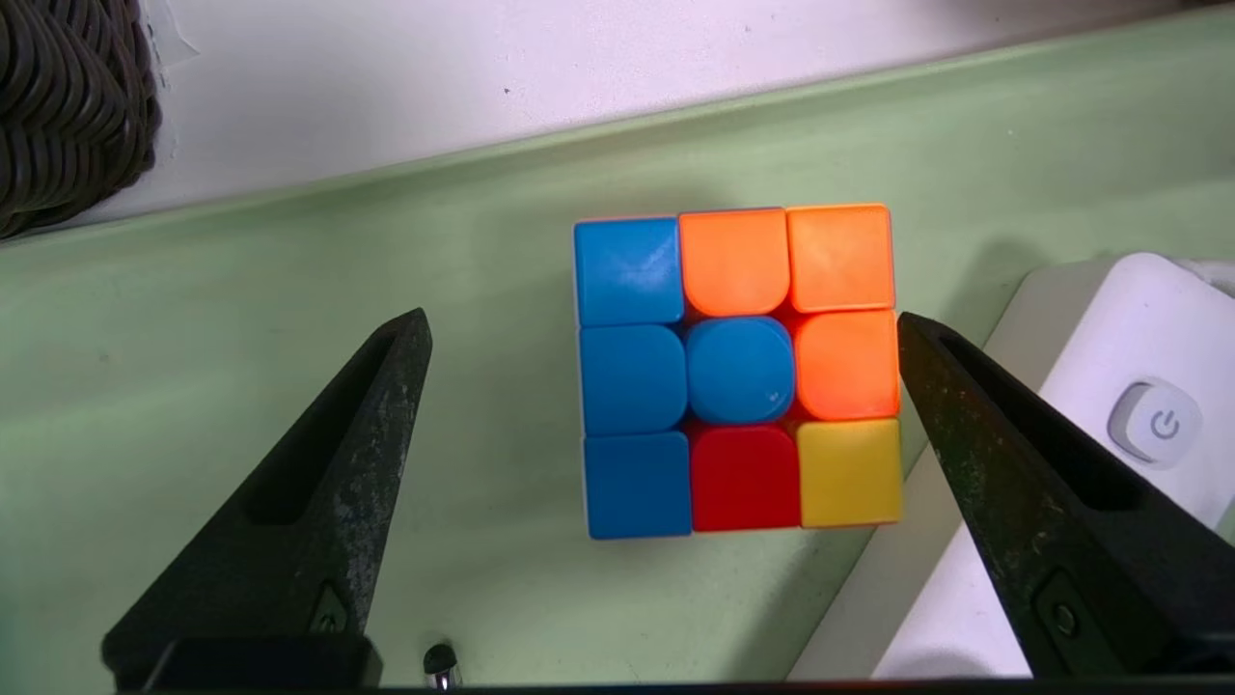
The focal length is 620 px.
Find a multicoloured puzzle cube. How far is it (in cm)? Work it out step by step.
Position in the image: (738, 368)
Edge pixels: (729, 210), (747, 528)
Apparent span = √((747 - 729)² + (528 - 210)²) = 319 px
Actual span ≈ 5.5 cm
Distance = focal length × actual span / apparent span = 620 × 5.5 / 319 = 10.7 cm
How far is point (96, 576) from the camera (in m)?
0.163
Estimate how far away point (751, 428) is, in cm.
10.8
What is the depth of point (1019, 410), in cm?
9.3
